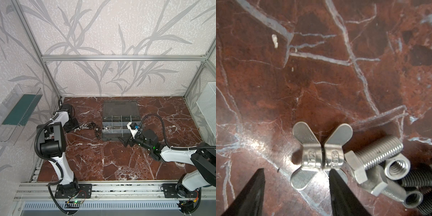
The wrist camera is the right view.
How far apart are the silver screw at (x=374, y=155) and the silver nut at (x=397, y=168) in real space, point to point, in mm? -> ~33mm
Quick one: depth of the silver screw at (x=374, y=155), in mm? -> ~115mm
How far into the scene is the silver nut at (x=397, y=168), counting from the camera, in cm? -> ~13.1cm
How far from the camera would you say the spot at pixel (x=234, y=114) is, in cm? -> ~9.0cm
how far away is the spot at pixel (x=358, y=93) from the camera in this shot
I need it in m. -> ~0.113m
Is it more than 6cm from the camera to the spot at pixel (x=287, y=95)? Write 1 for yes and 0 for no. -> 1
